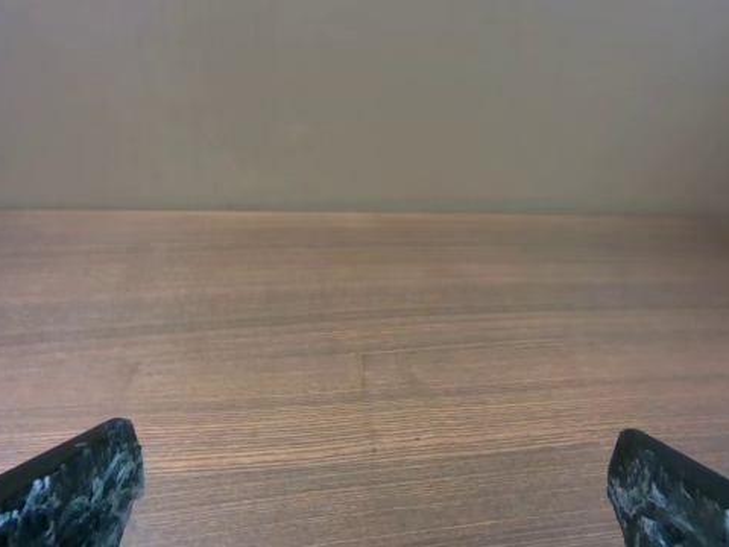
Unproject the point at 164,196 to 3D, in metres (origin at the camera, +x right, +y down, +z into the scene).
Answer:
(-0.239, -0.092, 0.600)

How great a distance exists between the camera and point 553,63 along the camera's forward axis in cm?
58.4

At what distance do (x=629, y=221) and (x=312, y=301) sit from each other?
1.594 feet

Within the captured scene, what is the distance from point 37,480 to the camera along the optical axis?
0.228 ft

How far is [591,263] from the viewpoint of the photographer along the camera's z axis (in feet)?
1.812

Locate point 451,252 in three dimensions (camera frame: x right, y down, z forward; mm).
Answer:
(98, -23, 549)

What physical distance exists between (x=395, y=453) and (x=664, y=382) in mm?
233

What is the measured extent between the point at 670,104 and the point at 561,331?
41.4 centimetres

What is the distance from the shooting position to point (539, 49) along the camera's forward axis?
0.573 metres

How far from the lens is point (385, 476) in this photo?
0.953 ft

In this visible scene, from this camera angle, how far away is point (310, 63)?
54.6 cm

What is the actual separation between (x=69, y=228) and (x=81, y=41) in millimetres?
190

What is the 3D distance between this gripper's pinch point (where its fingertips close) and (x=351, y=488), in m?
0.207

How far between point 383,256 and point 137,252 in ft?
0.816

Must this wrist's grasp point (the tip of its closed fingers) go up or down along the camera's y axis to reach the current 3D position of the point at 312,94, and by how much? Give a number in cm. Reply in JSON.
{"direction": "up", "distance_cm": 23.7}

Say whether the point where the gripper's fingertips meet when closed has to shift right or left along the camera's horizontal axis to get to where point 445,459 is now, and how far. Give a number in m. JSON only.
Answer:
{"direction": "right", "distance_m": 0.048}

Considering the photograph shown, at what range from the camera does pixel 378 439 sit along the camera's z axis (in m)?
0.314

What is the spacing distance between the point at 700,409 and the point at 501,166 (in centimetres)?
38.5

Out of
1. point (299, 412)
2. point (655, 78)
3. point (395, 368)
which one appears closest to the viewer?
point (299, 412)

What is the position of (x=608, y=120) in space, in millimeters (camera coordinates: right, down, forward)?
(321, -201, 634)

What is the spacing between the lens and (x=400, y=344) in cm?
40.0

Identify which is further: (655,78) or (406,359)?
(655,78)

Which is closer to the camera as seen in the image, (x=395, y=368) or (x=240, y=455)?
(x=240, y=455)

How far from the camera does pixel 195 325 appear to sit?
402 mm

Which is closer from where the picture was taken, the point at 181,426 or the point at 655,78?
the point at 181,426

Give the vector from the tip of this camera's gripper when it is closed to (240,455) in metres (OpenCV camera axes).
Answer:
(-0.077, 0.075, 0.202)

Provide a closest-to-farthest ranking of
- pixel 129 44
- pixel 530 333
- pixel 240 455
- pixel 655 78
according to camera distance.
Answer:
pixel 240 455, pixel 530 333, pixel 129 44, pixel 655 78
